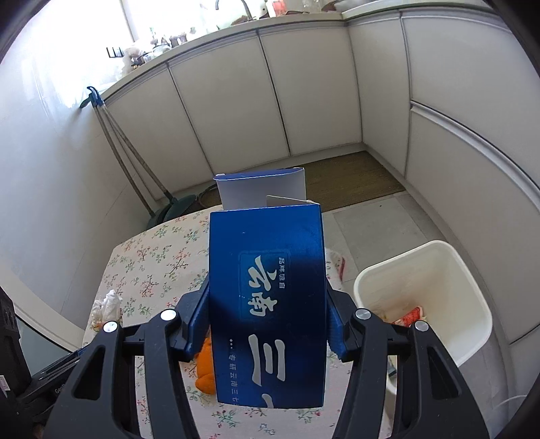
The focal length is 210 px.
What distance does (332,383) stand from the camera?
0.674 feet

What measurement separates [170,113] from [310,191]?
0.749 m

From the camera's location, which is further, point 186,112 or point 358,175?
point 358,175

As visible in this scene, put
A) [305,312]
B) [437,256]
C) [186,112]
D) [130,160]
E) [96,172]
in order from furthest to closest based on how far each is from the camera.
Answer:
[130,160] > [186,112] > [96,172] > [437,256] > [305,312]

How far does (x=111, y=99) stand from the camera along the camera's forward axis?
0.663 m

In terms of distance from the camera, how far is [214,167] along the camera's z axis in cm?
102.1

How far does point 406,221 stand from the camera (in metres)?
0.662

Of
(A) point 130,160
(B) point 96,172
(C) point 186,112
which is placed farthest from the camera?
(A) point 130,160

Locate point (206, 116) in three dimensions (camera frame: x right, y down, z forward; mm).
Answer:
(-271, -487, 831)

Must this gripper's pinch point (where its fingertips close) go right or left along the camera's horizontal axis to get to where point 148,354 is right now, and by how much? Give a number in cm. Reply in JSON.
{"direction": "left", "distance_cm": 4.1}

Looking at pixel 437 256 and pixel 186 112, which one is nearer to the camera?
pixel 437 256

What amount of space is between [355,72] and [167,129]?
0.930 m

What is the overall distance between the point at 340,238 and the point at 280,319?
66.6cm

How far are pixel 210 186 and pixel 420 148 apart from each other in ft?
3.306

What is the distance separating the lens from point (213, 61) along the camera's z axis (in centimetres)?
66.1

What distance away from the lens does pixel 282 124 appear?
2.957 ft

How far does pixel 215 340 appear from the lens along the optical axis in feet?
0.290

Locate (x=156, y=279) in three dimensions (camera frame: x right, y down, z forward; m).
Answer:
(-0.245, 0.124, 0.409)

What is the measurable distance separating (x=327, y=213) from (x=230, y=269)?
75.5 centimetres

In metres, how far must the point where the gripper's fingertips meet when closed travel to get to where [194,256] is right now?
0.341

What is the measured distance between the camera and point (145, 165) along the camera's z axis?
0.750m

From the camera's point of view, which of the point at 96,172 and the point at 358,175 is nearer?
the point at 96,172

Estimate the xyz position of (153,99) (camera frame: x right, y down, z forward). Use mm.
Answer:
(-514, -568, 723)

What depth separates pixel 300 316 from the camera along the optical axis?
0.085 metres

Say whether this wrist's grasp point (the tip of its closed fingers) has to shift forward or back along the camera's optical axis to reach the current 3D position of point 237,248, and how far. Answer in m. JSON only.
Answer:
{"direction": "back", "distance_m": 0.032}

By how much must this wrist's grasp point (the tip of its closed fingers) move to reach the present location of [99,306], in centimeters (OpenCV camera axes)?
(-17.0, 4.8, 1.8)

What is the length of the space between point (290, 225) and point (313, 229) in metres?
0.011
